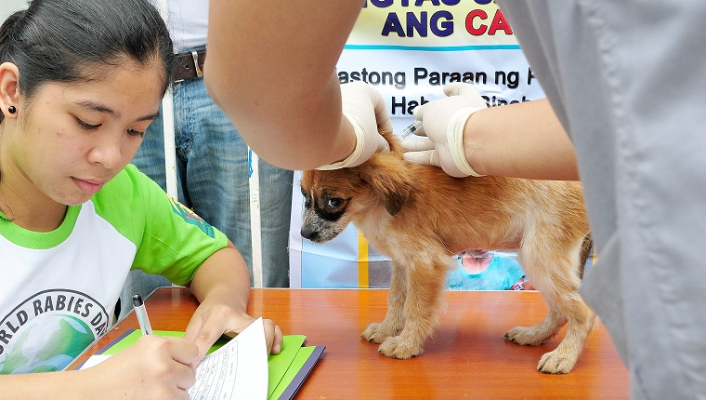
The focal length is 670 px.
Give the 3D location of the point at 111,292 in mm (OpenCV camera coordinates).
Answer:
(-472, 180, 1299)

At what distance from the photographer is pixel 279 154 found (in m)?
0.77

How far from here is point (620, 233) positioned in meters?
0.33

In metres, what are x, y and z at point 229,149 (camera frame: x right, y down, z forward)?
(-0.38, -0.16, 2.04)

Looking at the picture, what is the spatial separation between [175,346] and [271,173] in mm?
1208

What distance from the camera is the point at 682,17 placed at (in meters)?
0.29

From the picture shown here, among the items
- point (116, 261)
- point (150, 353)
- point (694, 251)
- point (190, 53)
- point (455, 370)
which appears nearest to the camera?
point (694, 251)

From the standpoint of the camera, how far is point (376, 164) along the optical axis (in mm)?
1173

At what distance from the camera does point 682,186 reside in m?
0.30

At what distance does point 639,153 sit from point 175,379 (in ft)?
2.48

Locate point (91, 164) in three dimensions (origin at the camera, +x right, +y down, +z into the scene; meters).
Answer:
(-0.43, -0.06, 1.09)

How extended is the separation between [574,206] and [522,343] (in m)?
0.26

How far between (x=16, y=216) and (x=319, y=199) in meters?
0.54

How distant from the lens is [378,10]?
2.18 m

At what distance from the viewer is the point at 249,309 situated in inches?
53.1

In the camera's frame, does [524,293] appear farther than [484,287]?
No

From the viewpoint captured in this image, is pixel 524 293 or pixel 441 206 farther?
pixel 524 293

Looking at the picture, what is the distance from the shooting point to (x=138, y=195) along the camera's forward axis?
141 centimetres

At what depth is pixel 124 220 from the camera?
1365 millimetres

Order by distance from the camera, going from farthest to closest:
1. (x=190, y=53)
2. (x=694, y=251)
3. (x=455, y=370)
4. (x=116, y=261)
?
1. (x=190, y=53)
2. (x=116, y=261)
3. (x=455, y=370)
4. (x=694, y=251)

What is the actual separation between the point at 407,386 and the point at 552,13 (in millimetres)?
798

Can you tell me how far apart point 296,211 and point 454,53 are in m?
0.75

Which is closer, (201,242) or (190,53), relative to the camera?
(201,242)
